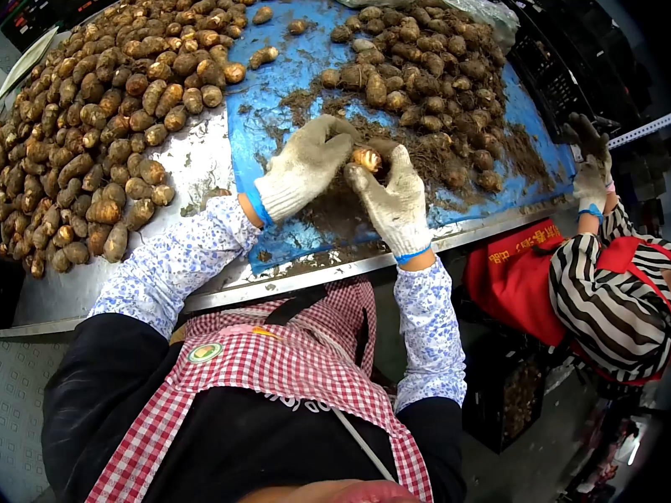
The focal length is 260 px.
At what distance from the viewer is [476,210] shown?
462 millimetres

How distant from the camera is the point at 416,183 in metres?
0.27

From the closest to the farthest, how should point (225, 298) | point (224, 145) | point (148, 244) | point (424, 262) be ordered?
point (148, 244)
point (424, 262)
point (225, 298)
point (224, 145)

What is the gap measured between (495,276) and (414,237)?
1.684 feet

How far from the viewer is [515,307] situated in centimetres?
53.1

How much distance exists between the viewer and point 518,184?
50.7cm

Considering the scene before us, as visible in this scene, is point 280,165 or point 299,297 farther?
point 299,297

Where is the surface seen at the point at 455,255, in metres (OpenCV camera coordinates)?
(0.550, 0.020, 1.090)

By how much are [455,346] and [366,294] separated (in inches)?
13.24

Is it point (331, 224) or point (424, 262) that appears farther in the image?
point (331, 224)

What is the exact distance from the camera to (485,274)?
70.1cm

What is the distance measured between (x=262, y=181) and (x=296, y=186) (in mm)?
39

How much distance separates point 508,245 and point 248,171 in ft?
2.56

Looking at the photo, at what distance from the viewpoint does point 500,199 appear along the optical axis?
483 millimetres

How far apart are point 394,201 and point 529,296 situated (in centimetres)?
50.9

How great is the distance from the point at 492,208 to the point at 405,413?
0.43 metres

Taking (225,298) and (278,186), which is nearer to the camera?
(278,186)

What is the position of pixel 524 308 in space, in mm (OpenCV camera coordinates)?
(481, 142, 511)

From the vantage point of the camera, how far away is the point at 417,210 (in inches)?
10.86

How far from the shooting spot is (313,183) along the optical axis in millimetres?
257

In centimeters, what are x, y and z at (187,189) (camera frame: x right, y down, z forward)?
(-23.5, -10.0, 35.6)

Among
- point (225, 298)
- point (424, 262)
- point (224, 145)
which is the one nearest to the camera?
point (424, 262)

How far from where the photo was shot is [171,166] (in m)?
0.35
